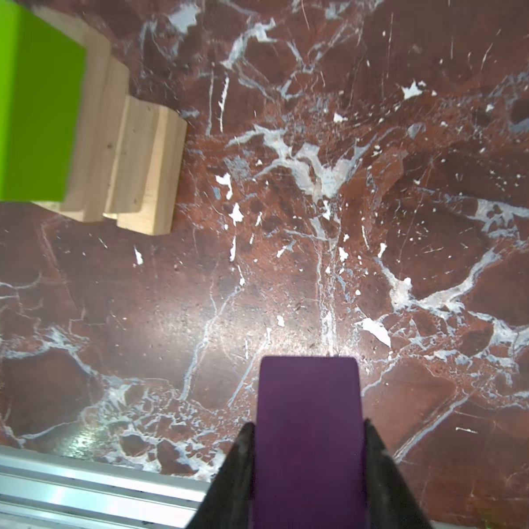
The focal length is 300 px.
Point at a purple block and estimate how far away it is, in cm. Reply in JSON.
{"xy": [311, 430], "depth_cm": 8.2}
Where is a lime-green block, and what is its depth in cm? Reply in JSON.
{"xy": [5, 67], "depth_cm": 9.8}
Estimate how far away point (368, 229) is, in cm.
21.6
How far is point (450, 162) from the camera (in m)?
0.20
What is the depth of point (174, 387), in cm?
24.8
